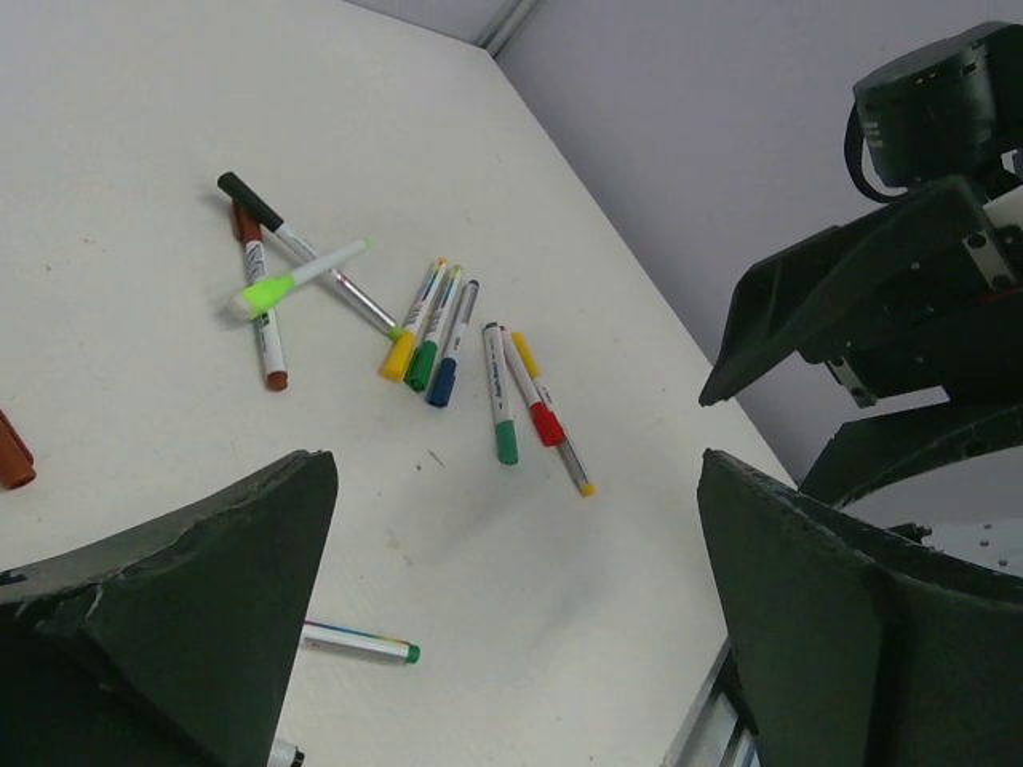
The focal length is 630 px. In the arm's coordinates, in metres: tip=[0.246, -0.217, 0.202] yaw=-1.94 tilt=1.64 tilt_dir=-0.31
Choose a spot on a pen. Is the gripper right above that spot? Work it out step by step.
Pen: pixel (491, 334)
Where the gripper would land: (229, 680)
Error right in the image ≈ 0.106 m
Error up in the image ≈ 0.281 m
Image right, in the arm's axes = (cos(yaw), sin(yaw)) = (cos(-1.94), sin(-1.94)) = (-0.361, -0.933)
Image up, in the arm's axes = (-sin(yaw), cos(yaw)) = (0.933, -0.361)
Move = error right × image right + error up × image up = 0.106 × (-0.361, -0.933) + 0.281 × (0.933, -0.361) = (0.224, -0.200) m
New position = tip + move = (0.246, -0.217) + (0.224, -0.200) = (0.470, -0.417) m
Distance to move = √(0.224² + (-0.200)²) = 0.300 m
Lined up (within 0.02 m)? 0.300 ≥ 0.02, so no
